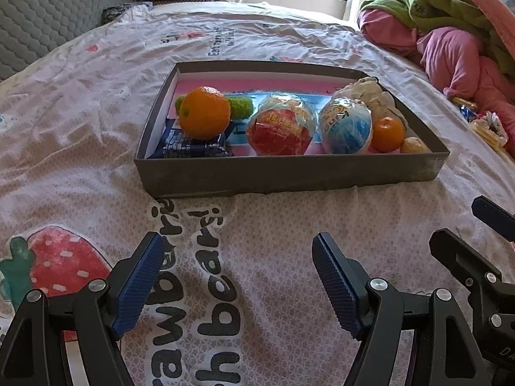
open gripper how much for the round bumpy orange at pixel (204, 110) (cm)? 3.8cm
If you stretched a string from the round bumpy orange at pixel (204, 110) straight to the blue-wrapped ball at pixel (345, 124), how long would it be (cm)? 11.2cm
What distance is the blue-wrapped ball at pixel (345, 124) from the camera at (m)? 0.180m
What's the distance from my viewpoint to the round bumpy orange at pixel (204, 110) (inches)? 6.6in
